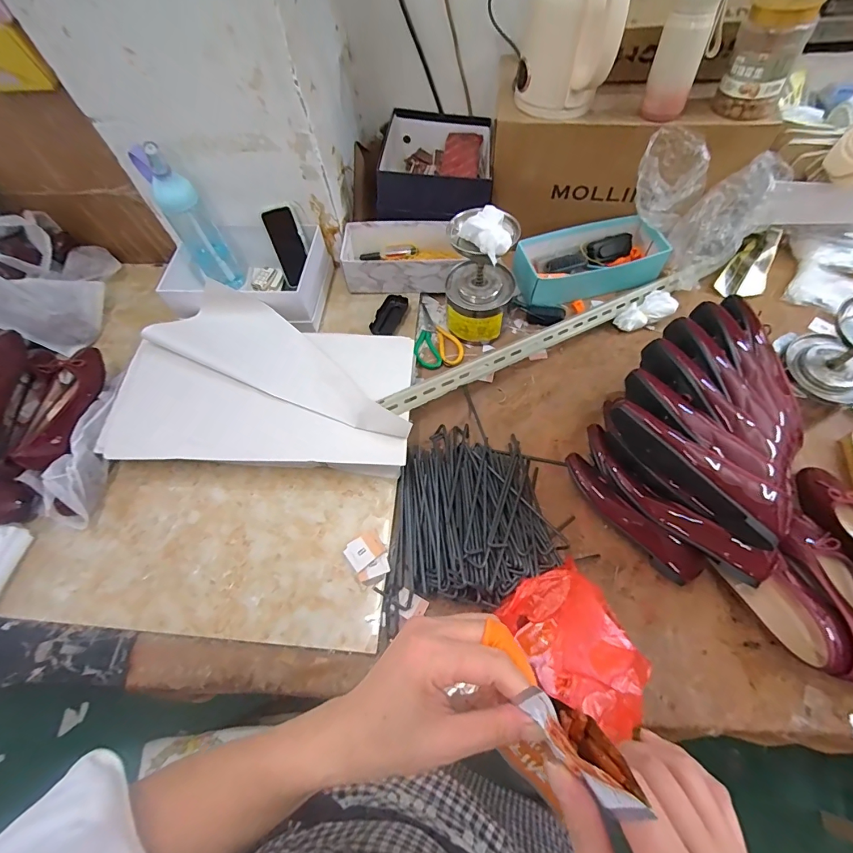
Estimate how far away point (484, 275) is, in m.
0.748
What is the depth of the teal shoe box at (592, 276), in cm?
93.5
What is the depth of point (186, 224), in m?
0.832
